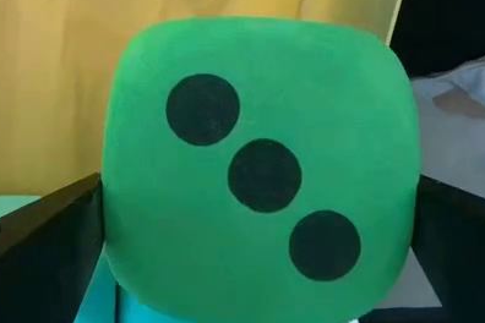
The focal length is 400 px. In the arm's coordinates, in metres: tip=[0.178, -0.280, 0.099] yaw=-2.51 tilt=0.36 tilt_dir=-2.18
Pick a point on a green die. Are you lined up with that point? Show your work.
Green die: at (261, 164)
Spot straight below the gripper: (256, 186)
Offset right in the picture ≈ -0.005 m
Offset up in the picture ≈ 0.011 m
Picture right, in the arm's axes = (cos(yaw), sin(yaw)) = (cos(-2.51), sin(-2.51)) = (-0.807, -0.590)
Picture up, in the arm's axes = (-sin(yaw), cos(yaw)) = (0.590, -0.807)
Move = offset right × picture right + offset up × picture up = -0.005 × (-0.807, -0.590) + 0.011 × (0.590, -0.807) = (0.011, -0.006) m
Goal = tip + move = (0.178, -0.280) + (0.011, -0.006) = (0.189, -0.286) m
Distance to move = √(0.011² + (-0.006)²) = 0.013 m
Lined up (within 0.02 m)? 0.013 < 0.02, so yes
